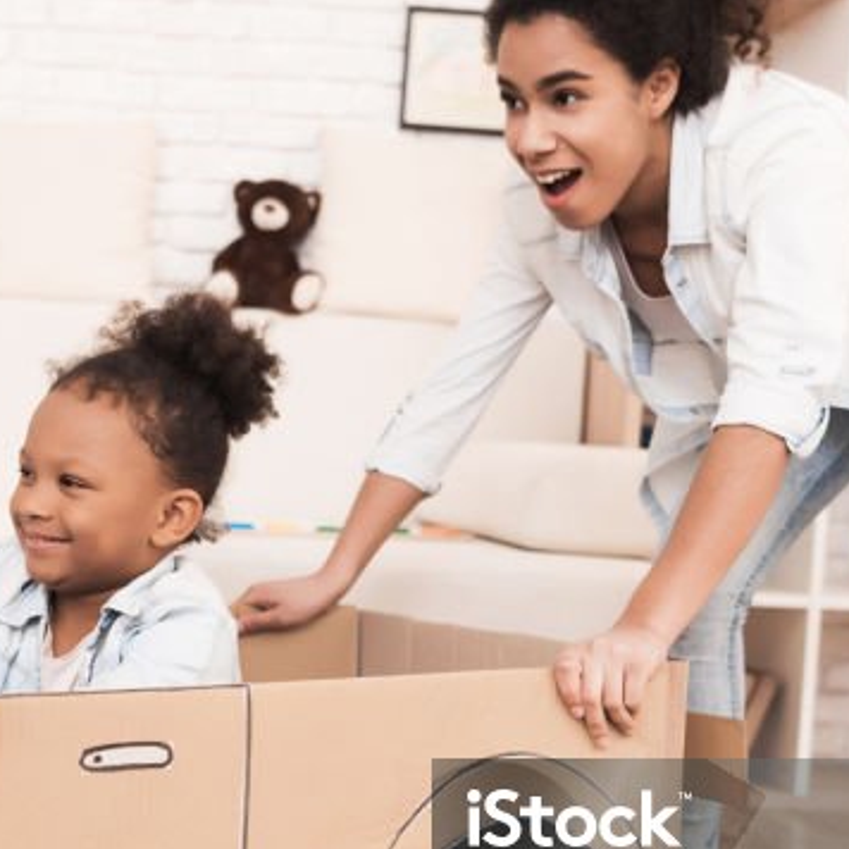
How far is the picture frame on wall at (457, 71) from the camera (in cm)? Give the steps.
Edge pixels: (450, 7), (450, 134)
Actual span ≈ 22.3 cm
Span in the image = 134 - 7 = 127 px
Focal length ≈ 1570 px
Depth = focal length * actual span / span in the image = 1570 * 22.3 / 127 = 275.7 cm
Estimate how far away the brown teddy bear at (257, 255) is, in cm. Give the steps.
Edge pixels: (268, 178), (268, 312)
Actual span ≈ 23.2 cm
Span in the image = 312 - 178 = 134 px
Depth = focal length * actual span / span in the image = 1570 * 23.2 / 134 = 271.8 cm
